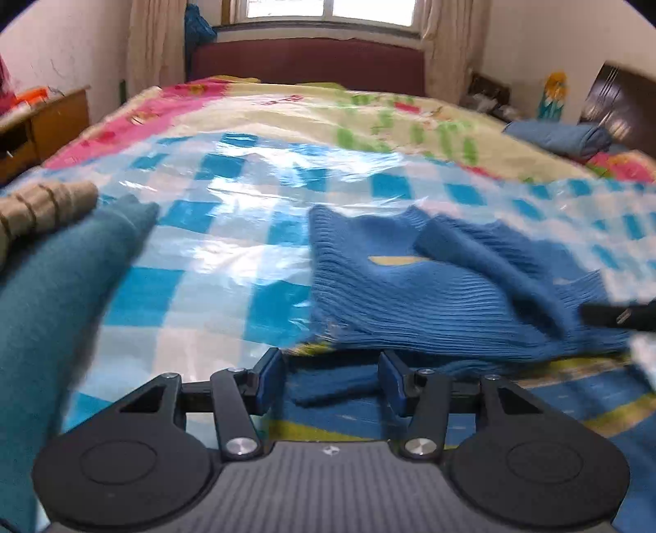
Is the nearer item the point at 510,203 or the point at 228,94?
the point at 510,203

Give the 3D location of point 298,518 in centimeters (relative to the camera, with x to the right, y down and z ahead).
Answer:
(-0.6, 4.0, 4.1)

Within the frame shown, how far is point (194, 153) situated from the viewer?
36.3cm

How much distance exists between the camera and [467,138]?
1.709 feet

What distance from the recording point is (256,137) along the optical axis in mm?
440

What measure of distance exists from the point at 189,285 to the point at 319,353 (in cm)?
10.9

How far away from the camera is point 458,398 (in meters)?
0.084

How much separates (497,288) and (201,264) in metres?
0.221

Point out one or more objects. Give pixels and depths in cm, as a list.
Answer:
- checked plastic sheet (230,245): 24.9 cm

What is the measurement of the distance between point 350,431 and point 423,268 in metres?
0.117

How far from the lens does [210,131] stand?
465 mm

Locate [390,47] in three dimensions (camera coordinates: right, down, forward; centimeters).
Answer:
(38.6, -152.3, 149.5)

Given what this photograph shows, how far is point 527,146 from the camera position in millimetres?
496

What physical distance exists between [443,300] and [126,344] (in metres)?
0.211

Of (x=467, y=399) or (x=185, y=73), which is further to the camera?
(x=185, y=73)

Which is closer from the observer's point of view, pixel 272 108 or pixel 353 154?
pixel 353 154

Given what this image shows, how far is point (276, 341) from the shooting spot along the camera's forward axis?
0.186 meters

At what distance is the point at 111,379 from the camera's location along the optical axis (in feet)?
0.493
